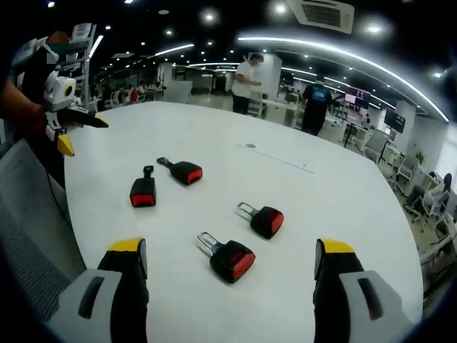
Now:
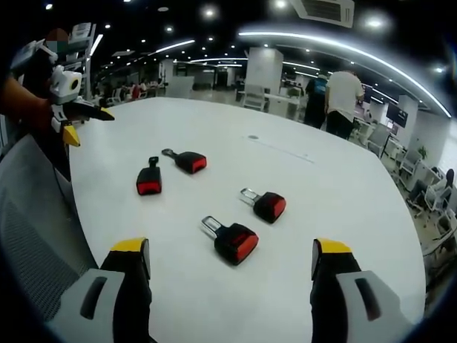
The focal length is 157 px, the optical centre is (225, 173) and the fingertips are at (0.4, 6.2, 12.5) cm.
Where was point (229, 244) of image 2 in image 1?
[225, 264]
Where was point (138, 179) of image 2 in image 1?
[132, 190]
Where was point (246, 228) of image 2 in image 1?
[243, 245]
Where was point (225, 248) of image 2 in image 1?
[221, 266]
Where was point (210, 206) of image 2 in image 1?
[205, 220]
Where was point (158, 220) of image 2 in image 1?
[152, 234]
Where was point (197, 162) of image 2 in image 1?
[193, 174]
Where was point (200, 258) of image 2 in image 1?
[196, 276]
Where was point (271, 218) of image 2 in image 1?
[268, 234]
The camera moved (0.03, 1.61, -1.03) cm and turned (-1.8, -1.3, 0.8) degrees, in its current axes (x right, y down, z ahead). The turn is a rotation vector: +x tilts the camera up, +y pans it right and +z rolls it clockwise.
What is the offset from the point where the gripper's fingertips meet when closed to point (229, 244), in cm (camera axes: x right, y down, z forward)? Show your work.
Match in image 1: (225, 264)
Lens distortion: too large to triangulate
Depth by eye ≈ 19.3 cm
Right of the camera ≈ 0.6 cm
Down from the camera ≈ 9.4 cm
From the fingertips = (right, down, depth) - fingertips = (0.6, 9.4, 19.3) - (0.4, 6.2, 12.5) = (0.2, 3.2, 6.8) cm
Is that point where the fingertips would close? no
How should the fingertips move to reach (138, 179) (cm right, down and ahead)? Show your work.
Match in image 1: (132, 190)
Lens distortion: too large to triangulate
Depth by eye ≈ 29.0 cm
Right of the camera ≈ -18.0 cm
Down from the camera ≈ 1.3 cm
From the fingertips = (right, down, depth) - fingertips = (-18.0, 1.3, 29.0) - (0.4, 6.2, 12.5) = (-18.4, -4.9, 16.5) cm
Is that point where the fingertips would close? no
